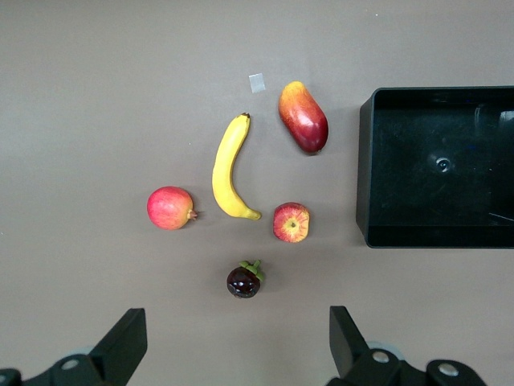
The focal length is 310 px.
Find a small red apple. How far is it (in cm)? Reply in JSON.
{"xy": [291, 222], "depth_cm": 51.6}
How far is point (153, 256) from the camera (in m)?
0.608
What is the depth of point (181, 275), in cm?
61.2
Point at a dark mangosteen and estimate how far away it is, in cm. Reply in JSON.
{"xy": [243, 281], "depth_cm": 55.1}
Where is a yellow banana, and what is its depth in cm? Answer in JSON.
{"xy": [227, 168], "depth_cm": 53.6}
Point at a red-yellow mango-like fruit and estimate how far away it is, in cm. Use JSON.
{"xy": [304, 117], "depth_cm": 49.5}
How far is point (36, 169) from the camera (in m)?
0.588
